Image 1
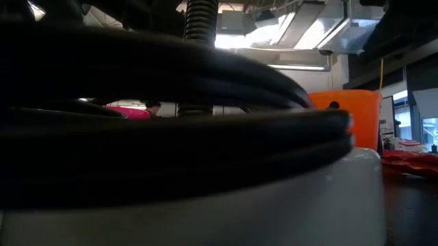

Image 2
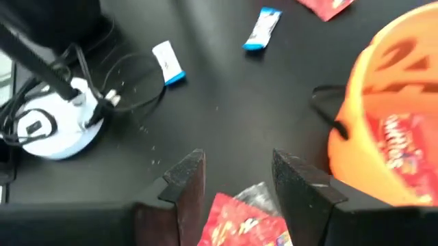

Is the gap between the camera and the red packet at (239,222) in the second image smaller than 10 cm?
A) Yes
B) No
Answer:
B)
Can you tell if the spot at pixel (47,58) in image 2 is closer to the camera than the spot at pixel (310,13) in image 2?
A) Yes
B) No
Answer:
B)
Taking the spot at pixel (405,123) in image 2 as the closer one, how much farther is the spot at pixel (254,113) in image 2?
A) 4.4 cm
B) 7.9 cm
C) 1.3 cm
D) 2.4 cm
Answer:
B)
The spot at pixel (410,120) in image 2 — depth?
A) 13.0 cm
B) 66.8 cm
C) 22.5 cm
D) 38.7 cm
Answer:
C)
